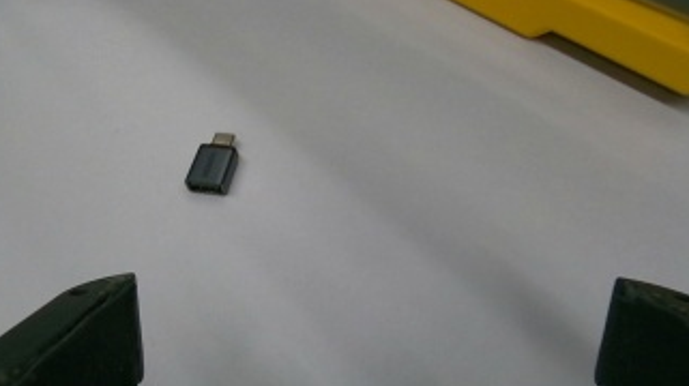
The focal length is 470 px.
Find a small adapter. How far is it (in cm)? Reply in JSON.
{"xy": [209, 176], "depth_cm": 16.5}
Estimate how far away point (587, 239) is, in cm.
15.6
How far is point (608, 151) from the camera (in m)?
0.175
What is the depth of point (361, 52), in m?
0.210
